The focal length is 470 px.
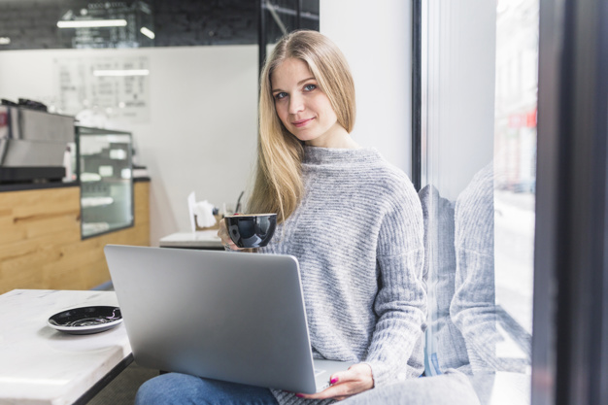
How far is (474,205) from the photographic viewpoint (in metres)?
1.00

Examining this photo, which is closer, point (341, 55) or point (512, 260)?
point (512, 260)

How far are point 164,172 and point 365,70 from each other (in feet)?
13.6

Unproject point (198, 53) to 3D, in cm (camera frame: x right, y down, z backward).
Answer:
(-120, -169, -539)

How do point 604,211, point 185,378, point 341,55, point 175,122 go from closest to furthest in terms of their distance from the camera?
1. point 604,211
2. point 185,378
3. point 341,55
4. point 175,122

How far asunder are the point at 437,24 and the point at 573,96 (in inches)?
39.9

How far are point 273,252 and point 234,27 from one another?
4.68 m

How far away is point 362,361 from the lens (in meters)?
0.99

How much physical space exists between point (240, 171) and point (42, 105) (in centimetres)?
244

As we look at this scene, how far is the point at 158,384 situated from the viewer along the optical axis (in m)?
0.95

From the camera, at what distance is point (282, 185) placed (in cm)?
121

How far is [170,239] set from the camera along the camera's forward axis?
2.69 m

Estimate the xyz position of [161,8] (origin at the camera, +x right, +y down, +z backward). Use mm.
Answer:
(-1591, -2172, -5281)

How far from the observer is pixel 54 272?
3.43 m

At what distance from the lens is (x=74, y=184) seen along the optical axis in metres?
3.69

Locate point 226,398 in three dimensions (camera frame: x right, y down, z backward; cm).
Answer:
(-16, 40, -96)

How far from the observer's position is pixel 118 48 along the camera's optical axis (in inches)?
213

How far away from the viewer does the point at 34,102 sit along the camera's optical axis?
3.22 meters

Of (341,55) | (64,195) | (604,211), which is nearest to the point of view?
(604,211)

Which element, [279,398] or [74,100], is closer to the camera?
[279,398]

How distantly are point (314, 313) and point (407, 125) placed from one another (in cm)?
92

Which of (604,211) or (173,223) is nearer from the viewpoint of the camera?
(604,211)

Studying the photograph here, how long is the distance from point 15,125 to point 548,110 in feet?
10.8
